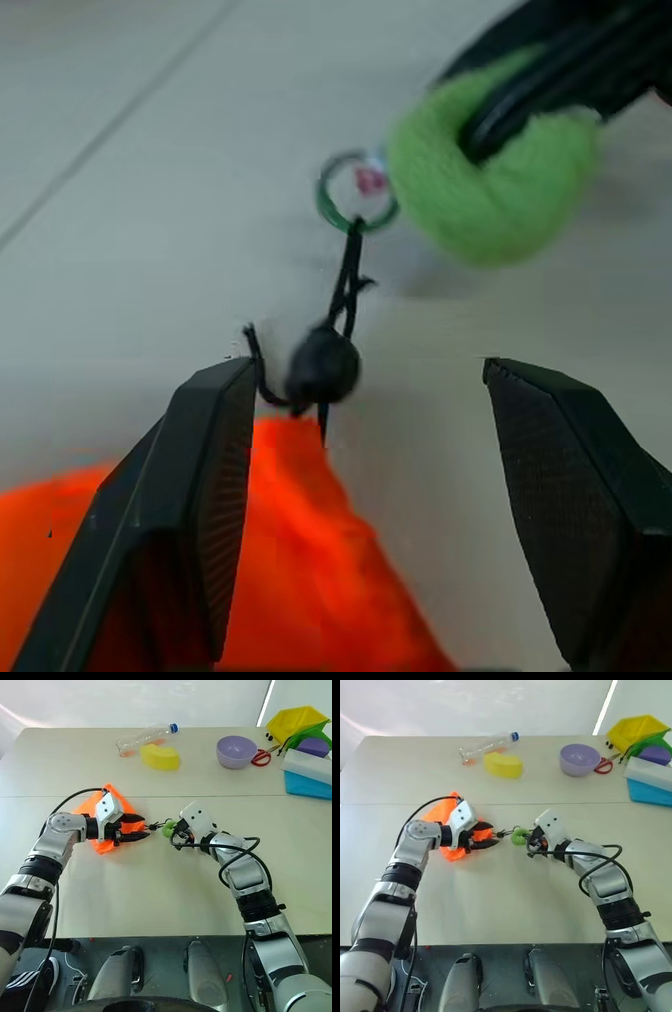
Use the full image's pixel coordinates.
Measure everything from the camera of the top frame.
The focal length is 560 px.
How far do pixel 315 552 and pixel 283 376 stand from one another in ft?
0.162

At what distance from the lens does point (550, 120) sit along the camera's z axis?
0.416ft

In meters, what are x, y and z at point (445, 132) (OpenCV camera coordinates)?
(0.026, -0.049, 0.133)

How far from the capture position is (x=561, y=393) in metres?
0.078

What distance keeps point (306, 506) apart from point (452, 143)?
0.292 feet

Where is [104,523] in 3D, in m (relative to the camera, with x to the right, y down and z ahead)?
(-0.026, 0.021, 0.062)

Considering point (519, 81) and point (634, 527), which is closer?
point (634, 527)

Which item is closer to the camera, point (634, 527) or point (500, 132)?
point (634, 527)

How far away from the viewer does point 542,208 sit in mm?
121

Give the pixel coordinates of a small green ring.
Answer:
(358, 190)

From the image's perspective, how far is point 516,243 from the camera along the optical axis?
124 millimetres

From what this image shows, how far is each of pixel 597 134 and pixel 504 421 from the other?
73 millimetres

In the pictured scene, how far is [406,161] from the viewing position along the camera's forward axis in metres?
0.127

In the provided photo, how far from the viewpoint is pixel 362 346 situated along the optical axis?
0.150 m

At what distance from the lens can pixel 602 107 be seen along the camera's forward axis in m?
0.136

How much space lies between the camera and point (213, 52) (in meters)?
0.271

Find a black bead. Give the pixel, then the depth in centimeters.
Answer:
(324, 366), 12.9 centimeters

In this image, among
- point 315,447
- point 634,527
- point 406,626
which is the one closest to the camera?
point 634,527
